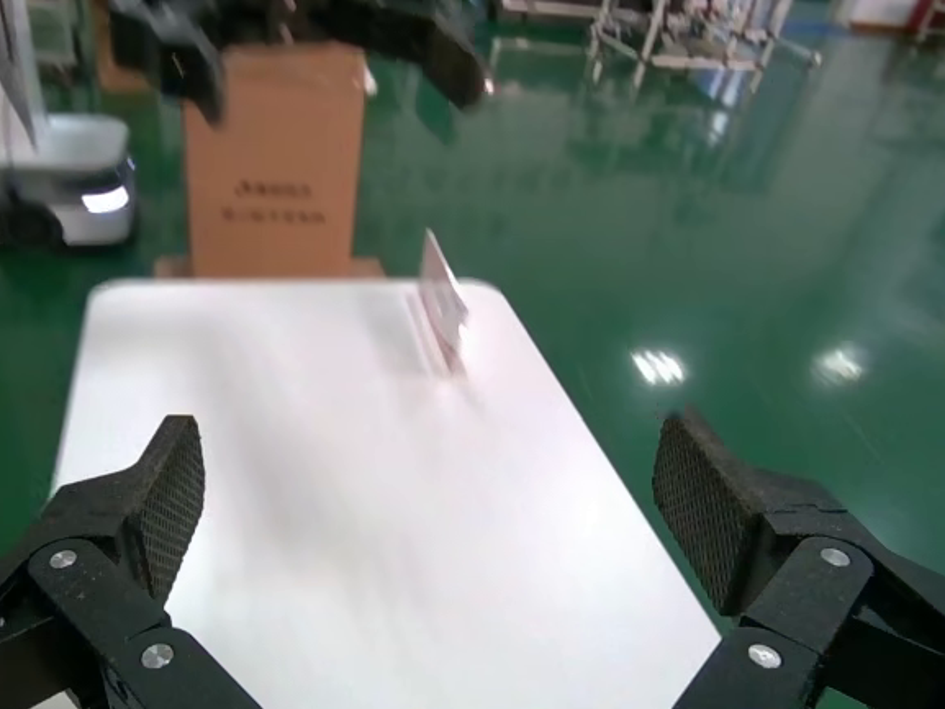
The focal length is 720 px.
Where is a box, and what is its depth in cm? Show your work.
Location: (274, 159)
Opposite edges: (185, 161), (359, 161)
Size in pixels = 359 - 185 = 174 px
Real size ~ 34.8 cm
Distance from the camera = focal length * real size / size in pixels = 720 * 34.8 / 174 = 144.0 cm
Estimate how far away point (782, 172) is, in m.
3.212
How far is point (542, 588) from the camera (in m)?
0.628
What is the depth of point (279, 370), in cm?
82.2
